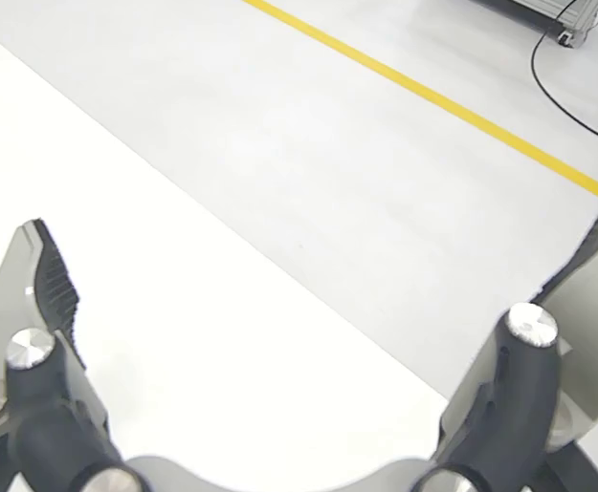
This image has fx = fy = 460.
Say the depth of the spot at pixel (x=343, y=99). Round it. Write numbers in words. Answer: Six feet
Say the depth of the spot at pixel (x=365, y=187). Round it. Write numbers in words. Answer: Five feet
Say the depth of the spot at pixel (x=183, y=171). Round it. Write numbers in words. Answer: Four feet
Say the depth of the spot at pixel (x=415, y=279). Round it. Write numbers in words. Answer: Four feet
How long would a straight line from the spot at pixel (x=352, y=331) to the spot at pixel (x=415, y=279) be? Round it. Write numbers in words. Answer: Three feet
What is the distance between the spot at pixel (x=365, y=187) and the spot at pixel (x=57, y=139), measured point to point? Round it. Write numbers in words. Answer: Three feet
